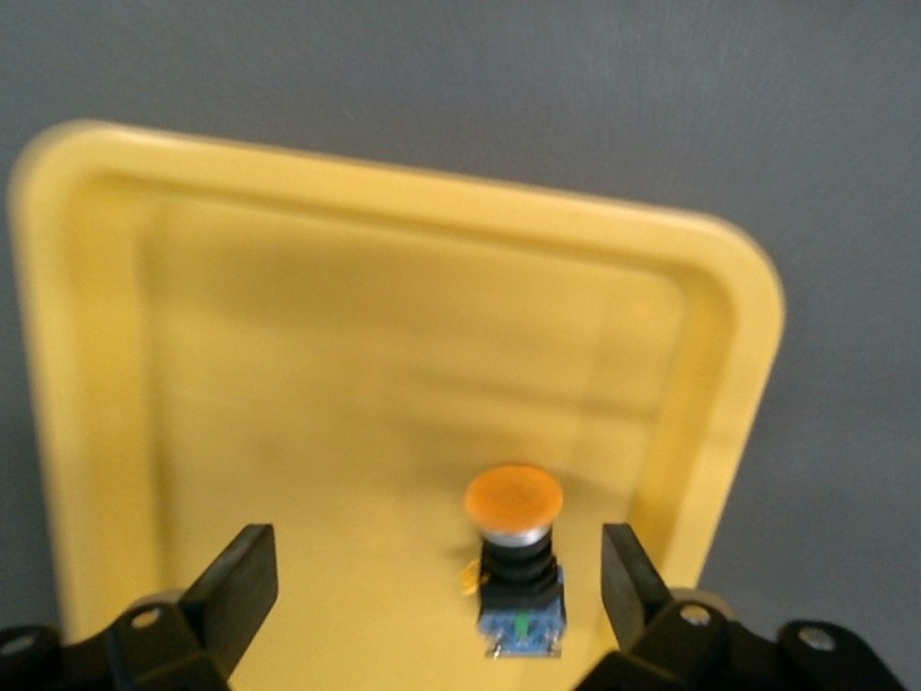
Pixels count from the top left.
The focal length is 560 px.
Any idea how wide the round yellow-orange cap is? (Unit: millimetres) 37
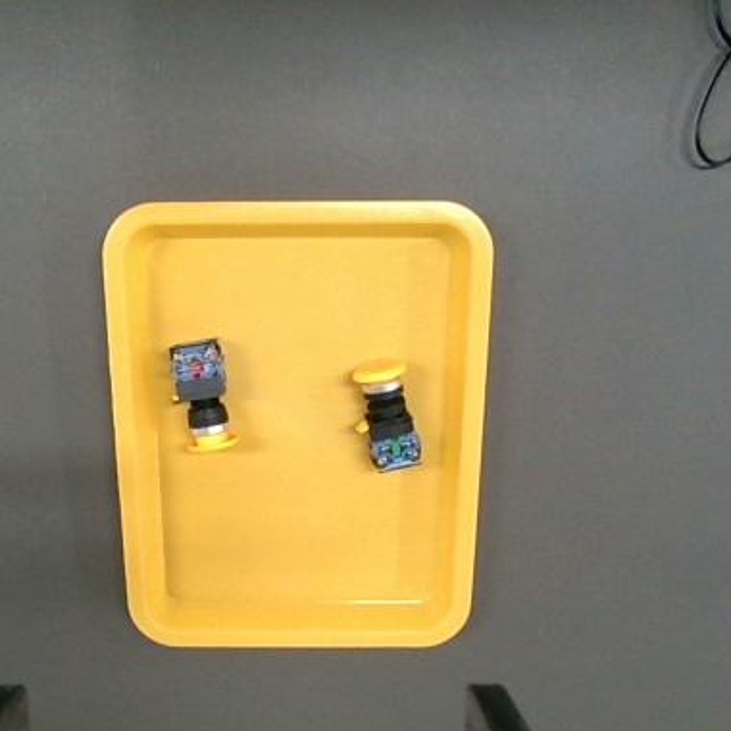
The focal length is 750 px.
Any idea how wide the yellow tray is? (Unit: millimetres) 263
